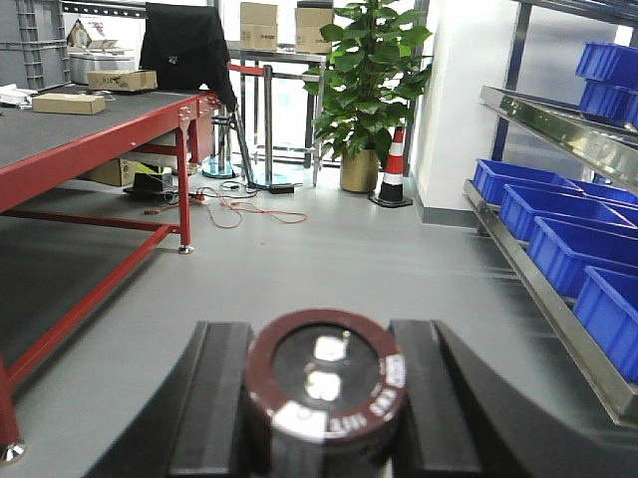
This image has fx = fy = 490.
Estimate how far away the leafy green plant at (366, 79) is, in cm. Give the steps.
Real size ≈ 66.9 cm
Edges: (324, 77), (425, 84)
Size in pixels = √((425 − 324)² + (84 − 77)²) = 101 px
Depth = focal length × real size ÷ size in pixels = 490 × 66.9 ÷ 101 = 324.6 cm
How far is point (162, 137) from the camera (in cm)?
238.2
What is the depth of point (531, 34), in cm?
257.5
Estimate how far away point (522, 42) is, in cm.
253.6
